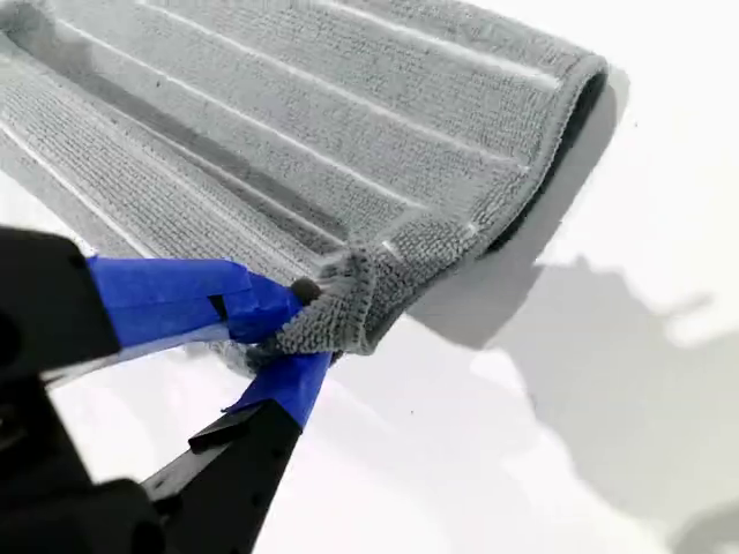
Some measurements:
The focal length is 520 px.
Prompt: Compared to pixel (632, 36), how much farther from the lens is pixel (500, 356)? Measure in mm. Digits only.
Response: 28

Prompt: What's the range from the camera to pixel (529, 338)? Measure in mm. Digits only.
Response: 185

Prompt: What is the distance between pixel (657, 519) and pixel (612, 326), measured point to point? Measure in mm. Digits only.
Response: 62

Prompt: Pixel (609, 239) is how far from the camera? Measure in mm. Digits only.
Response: 170

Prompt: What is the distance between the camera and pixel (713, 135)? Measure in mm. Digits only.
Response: 154

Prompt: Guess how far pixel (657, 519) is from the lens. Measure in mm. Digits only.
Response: 165

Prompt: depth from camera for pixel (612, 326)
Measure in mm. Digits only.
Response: 170

